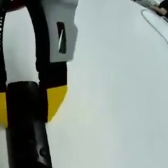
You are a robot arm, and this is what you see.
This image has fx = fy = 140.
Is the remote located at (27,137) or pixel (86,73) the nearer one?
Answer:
the remote located at (27,137)
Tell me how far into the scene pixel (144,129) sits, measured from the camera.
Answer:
0.204 m
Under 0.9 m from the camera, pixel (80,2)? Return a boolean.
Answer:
true
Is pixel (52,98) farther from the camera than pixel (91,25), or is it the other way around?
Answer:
pixel (91,25)
